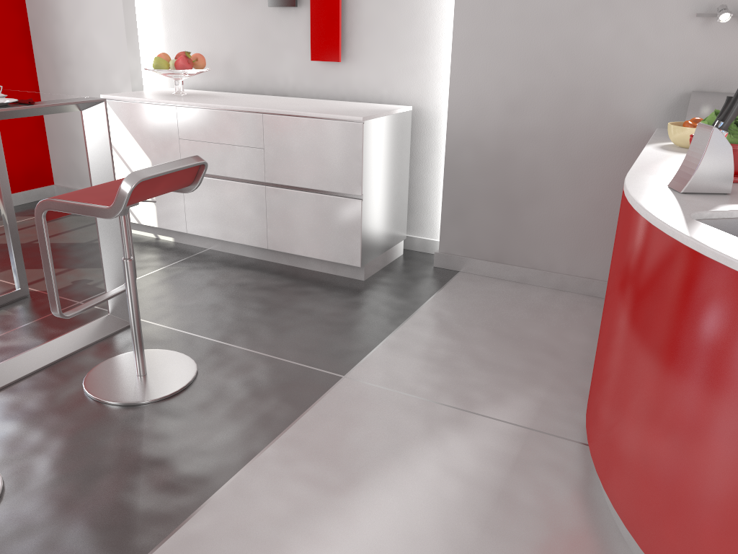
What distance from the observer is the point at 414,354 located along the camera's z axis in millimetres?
2709

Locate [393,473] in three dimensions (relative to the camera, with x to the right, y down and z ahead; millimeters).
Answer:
(75, 607, 1975)

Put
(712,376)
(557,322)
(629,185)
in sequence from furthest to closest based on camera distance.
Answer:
(557,322), (629,185), (712,376)

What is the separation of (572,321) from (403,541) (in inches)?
66.3

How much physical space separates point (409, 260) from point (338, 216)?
2.12 ft

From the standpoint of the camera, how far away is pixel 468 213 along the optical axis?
3.55 meters

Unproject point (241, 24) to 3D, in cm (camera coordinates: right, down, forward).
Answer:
(-82, -161, 407)

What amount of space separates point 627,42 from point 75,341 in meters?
2.79

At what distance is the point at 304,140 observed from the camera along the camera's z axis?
333 centimetres

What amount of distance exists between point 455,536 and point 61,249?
3129 millimetres

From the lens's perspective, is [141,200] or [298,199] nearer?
[141,200]

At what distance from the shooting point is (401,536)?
1.73m

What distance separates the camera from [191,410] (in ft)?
7.47

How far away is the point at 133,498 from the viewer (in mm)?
1850

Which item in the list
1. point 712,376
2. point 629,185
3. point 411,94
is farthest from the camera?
point 411,94

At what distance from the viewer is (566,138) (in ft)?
10.5

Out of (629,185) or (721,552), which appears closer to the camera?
(721,552)

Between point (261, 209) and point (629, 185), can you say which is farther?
point (261, 209)

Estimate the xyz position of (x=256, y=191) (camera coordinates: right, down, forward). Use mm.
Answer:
(-627, -478, 3578)

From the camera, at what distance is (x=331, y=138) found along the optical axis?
10.7 ft

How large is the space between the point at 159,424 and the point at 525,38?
243 cm

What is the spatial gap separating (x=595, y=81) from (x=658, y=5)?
399 mm

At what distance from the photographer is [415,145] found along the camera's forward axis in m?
3.79
